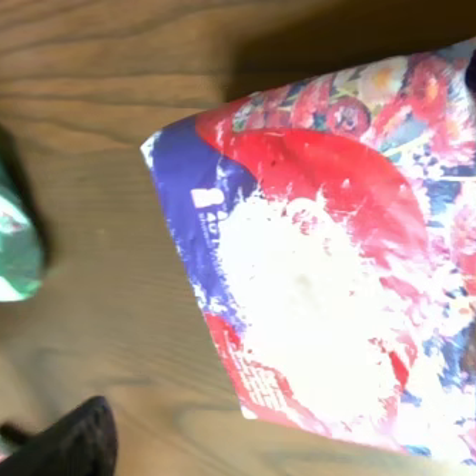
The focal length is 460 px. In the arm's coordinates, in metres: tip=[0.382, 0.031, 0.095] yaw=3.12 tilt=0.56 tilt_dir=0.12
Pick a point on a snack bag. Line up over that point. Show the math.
Snack bag: pixel (372, 242)
Spot straight below the gripper: (377, 303)
Error right in the image ≈ -0.003 m
Error up in the image ≈ 0.018 m
Image right, in the arm's axes = (cos(yaw), sin(yaw)) = (cos(3.12), sin(3.12)) = (-1.000, 0.022)
Image up, in the arm's axes = (-sin(yaw), cos(yaw)) = (-0.022, -1.000)
Move = error right * image right + error up * image up = -0.003 * (-1.000, 0.022) + 0.018 * (-0.022, -1.000) = (0.003, -0.018) m
Goal = tip + move = (0.382, 0.031) + (0.003, -0.018) = (0.385, 0.013) m
Length of the move = sqrt(0.003^2 + (-0.018)^2) = 0.018 m
Lined up before the move (within 0.02 m)? 0.018 < 0.02, so yes
